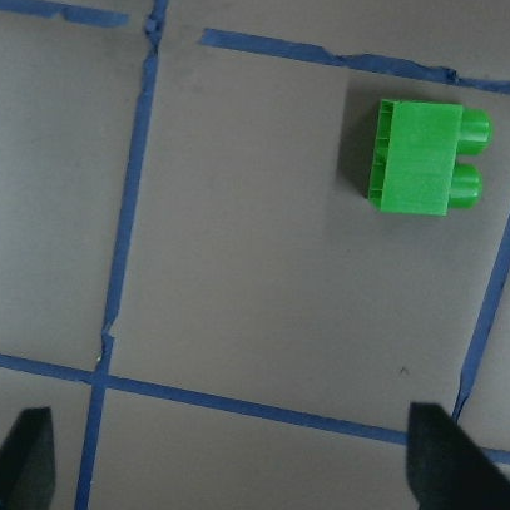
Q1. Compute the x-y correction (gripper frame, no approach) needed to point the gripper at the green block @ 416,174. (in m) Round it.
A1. 0.12 m right, then 0.06 m up

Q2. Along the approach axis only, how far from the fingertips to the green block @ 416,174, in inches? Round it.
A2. 7 in

